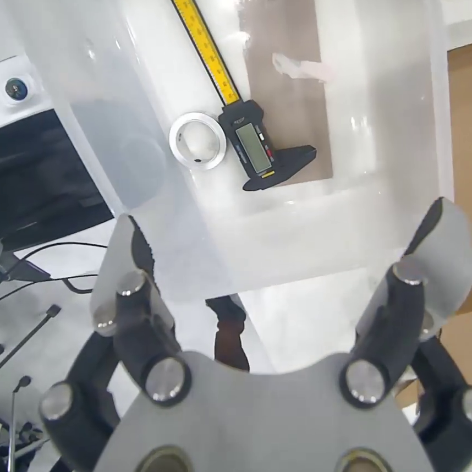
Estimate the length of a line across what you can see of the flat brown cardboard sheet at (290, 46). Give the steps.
True size ≈ 5.7 cm
Edge pixels: (245, 55), (318, 42)
Size in the image = sqrt((318 - 245)^2 + (55 - 42)^2) = 74 px
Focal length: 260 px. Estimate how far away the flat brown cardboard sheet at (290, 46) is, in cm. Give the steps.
Distance from the camera = focal length * true size / size in the image = 260 * 5.7 / 74 = 20.0 cm
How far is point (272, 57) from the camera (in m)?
0.205
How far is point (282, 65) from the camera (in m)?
0.207
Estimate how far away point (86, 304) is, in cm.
124.8
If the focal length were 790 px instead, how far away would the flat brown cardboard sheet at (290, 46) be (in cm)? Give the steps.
Distance from the camera = focal length * true size / size in the image = 790 * 5.7 / 74 = 60.9 cm
